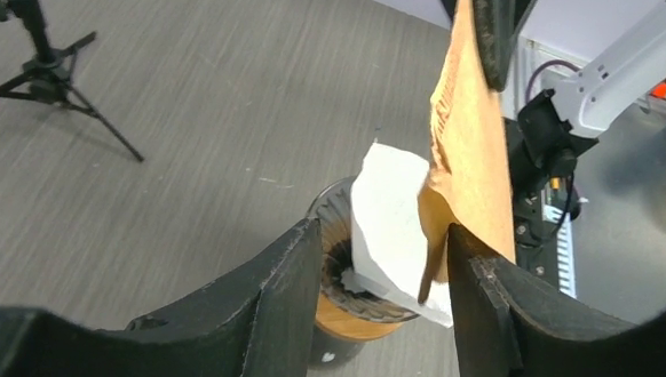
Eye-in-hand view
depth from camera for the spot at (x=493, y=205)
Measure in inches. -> About 6.0 inches
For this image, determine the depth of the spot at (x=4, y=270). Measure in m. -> About 0.474 meters
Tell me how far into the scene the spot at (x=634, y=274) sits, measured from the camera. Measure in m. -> About 0.623 meters
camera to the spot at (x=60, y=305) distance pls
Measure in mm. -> About 468 millimeters
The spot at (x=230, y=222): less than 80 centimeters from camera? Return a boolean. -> True
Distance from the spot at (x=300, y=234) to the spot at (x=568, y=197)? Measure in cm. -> About 58.8 centimeters
